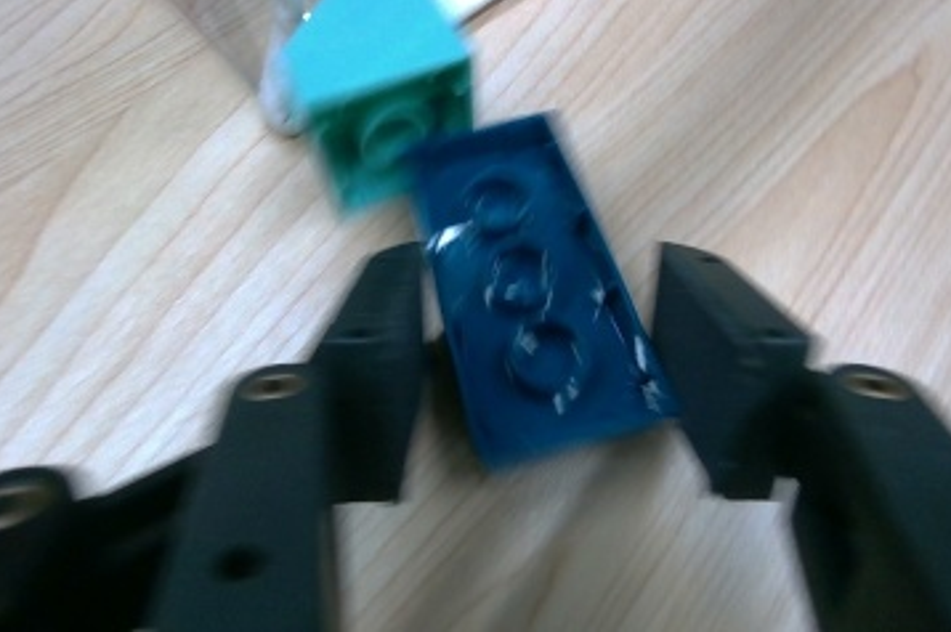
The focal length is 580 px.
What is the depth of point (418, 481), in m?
0.10
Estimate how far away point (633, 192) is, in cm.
12.4
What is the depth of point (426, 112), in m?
0.10
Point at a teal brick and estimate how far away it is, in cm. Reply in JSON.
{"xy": [383, 107], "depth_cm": 9.7}
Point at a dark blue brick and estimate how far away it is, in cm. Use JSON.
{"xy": [540, 325], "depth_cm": 9.7}
